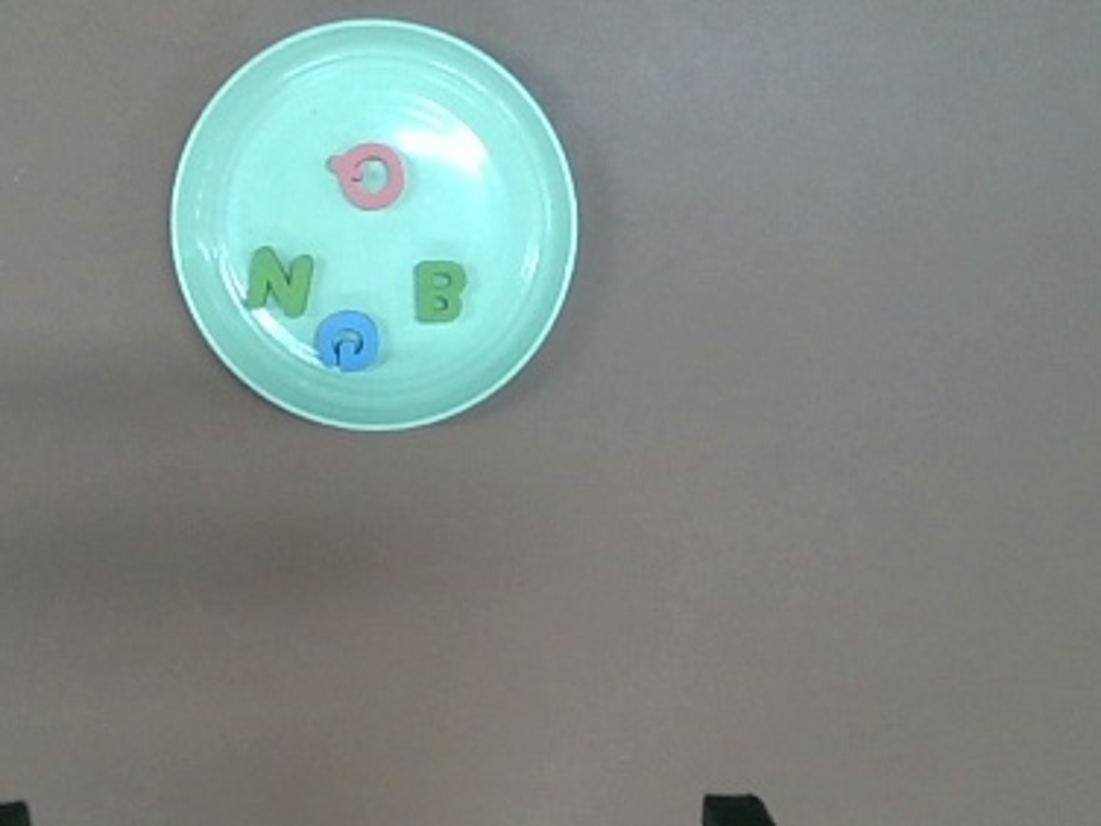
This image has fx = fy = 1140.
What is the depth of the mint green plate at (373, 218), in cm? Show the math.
True size ≈ 19.8 cm
Edge pixels: (374, 21), (374, 429)
Apparent size = 429 - 21 = 408 px
Distance from the camera = focal length * true size / apparent size = 1140 * 19.8 / 408 = 55.3 cm
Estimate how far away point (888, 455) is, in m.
0.591
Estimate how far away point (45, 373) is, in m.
0.595
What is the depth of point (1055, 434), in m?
0.587
